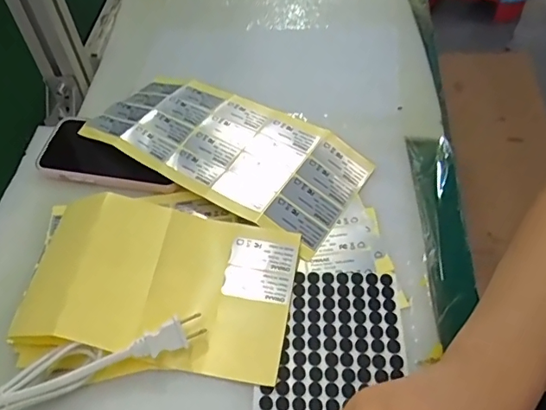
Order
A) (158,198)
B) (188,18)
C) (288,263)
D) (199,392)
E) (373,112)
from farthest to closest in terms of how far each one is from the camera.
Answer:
1. (188,18)
2. (373,112)
3. (158,198)
4. (288,263)
5. (199,392)

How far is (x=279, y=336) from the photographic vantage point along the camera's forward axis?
387 mm

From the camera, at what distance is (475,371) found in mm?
320

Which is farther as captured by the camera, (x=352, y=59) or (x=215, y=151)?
(x=352, y=59)

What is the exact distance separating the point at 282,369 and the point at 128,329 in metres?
0.12

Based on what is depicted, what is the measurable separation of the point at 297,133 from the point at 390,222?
0.12 metres

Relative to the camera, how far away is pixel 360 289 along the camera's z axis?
1.337 feet

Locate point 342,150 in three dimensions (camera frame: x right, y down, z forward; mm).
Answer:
(65, -51, 487)

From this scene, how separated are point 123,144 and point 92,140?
3.9 cm

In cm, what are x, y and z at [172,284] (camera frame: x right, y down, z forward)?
(-7.9, 6.2, 39.7)

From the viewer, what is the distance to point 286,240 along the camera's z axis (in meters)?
0.43

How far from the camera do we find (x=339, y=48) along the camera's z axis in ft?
1.85

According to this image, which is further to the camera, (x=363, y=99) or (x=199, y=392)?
(x=363, y=99)

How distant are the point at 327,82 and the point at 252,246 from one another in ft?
0.75

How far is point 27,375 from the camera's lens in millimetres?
345

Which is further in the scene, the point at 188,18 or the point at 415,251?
the point at 188,18

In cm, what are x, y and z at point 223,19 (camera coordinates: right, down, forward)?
(-6.3, -23.3, 64.2)

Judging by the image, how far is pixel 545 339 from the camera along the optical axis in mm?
333

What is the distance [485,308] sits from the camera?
0.34 metres

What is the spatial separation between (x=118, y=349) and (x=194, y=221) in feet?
0.40

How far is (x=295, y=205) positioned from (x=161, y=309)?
14.4cm

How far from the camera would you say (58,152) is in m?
0.50

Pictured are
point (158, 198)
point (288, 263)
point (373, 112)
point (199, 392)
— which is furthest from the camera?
point (373, 112)
